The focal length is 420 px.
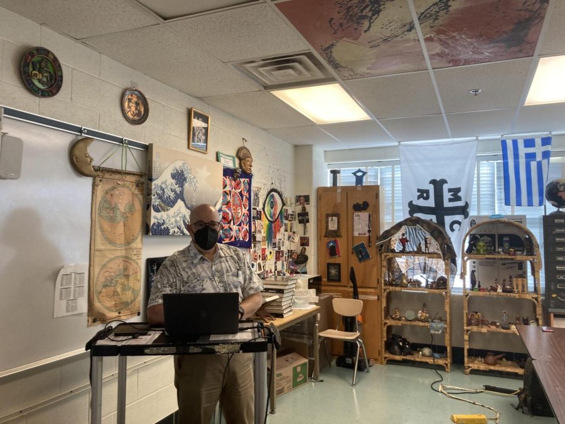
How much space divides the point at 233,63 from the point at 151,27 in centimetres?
67

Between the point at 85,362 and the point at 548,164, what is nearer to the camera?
the point at 85,362

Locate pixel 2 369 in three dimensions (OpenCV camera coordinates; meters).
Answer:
(-1.40, 0.79, 2.13)

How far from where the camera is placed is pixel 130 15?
2.22m

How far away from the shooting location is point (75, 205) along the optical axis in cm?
254

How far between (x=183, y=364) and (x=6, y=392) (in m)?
0.88

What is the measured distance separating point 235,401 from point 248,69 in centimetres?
217

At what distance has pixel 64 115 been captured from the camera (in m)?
2.47

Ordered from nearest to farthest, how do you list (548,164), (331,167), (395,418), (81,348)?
1. (81,348)
2. (395,418)
3. (548,164)
4. (331,167)

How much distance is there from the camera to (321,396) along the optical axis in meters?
4.04

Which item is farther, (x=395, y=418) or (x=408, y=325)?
(x=408, y=325)

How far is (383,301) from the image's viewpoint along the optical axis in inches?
203

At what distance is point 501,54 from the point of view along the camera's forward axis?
8.88 feet

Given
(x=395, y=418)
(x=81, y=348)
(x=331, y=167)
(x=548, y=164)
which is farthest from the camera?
(x=331, y=167)

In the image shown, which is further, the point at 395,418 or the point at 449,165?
the point at 449,165

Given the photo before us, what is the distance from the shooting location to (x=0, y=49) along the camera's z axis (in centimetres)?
213

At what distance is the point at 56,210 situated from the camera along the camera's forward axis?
2.43 m

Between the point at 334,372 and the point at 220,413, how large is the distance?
190 centimetres

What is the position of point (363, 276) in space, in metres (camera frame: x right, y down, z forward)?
(1.00, 0.80, 5.27)

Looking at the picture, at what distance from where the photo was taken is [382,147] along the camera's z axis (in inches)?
230

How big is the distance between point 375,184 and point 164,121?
3445 mm

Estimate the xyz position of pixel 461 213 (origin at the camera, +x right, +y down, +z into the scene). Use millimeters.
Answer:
(2122, 22, 5027)

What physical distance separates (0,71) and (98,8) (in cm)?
58
